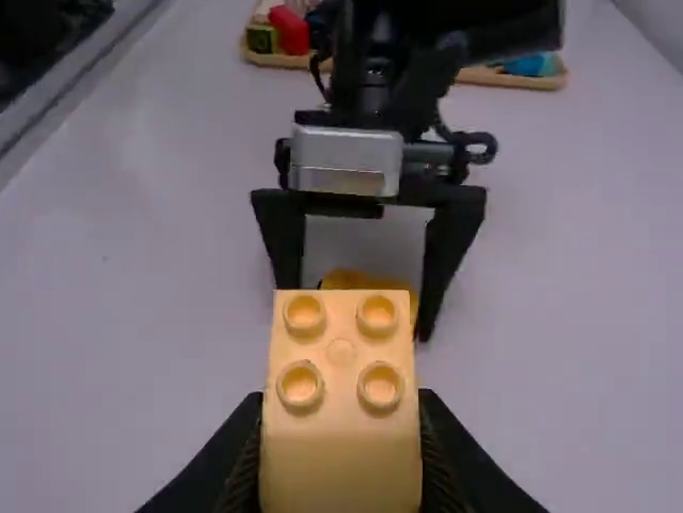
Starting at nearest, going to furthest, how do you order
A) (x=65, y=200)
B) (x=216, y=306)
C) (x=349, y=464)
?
1. (x=349, y=464)
2. (x=216, y=306)
3. (x=65, y=200)

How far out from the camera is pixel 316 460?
8.2 cm

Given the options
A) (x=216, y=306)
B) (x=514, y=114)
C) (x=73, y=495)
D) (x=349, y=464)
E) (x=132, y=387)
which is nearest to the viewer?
(x=349, y=464)

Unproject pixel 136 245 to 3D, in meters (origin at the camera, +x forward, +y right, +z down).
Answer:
(0.283, -0.141, -0.011)

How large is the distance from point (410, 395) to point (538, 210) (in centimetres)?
29.3

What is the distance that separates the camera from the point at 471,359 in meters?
0.244

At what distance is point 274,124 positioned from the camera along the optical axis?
15.25 inches

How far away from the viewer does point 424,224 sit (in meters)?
0.314

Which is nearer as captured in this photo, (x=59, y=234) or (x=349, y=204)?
(x=349, y=204)

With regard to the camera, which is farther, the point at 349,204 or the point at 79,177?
the point at 79,177

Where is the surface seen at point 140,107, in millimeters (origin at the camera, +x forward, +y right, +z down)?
(391, -191, -145)

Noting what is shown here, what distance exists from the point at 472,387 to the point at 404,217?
13.7 centimetres

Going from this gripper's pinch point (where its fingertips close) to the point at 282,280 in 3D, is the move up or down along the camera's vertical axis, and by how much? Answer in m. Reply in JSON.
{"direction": "up", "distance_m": 0.025}

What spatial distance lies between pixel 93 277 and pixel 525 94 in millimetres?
453

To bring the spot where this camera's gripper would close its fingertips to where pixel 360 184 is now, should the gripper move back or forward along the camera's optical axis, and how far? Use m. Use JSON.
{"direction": "forward", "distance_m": 0.069}

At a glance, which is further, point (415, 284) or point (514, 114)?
point (514, 114)

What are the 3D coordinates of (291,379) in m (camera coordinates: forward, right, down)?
(0.089, -0.011, 0.025)

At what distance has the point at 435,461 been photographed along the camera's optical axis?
2.87 inches

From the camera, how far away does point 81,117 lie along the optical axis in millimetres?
375

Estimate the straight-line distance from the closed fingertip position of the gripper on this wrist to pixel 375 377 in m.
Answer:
0.013

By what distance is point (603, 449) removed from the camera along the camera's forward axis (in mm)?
215

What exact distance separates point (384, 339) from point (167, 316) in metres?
0.193

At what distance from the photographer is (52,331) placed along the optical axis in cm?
23.7

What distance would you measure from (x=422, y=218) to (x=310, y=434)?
253 mm

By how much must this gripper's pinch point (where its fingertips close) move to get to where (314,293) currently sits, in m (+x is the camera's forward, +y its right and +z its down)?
(0.004, -0.007, -0.027)

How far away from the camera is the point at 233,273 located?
27.3 cm

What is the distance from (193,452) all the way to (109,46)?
428 mm
